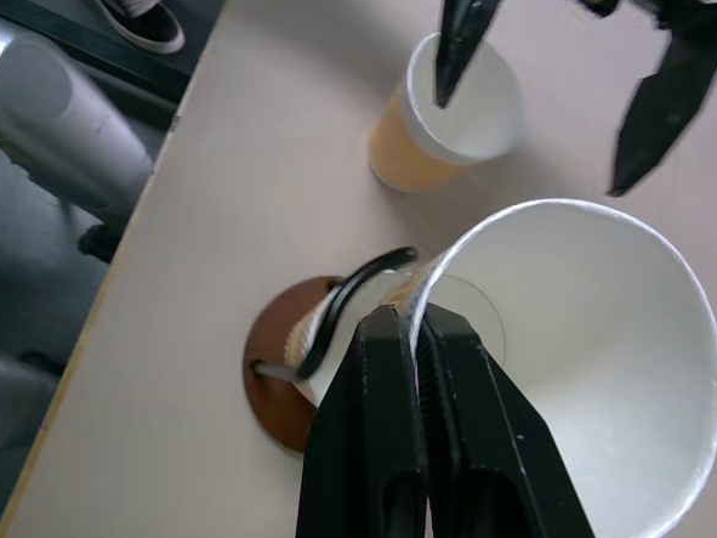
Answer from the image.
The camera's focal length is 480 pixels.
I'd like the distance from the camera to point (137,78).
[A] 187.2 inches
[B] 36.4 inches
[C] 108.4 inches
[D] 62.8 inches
B
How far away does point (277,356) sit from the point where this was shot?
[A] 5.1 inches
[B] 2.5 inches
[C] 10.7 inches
C
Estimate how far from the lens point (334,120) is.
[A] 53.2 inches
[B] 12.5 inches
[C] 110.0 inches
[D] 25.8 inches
B
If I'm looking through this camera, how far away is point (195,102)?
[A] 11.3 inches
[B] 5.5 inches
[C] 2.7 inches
A
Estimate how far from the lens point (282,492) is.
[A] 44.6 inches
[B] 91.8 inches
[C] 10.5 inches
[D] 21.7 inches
C
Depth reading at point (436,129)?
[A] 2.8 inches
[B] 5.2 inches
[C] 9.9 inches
C
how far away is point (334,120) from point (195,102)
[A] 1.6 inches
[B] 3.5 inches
B
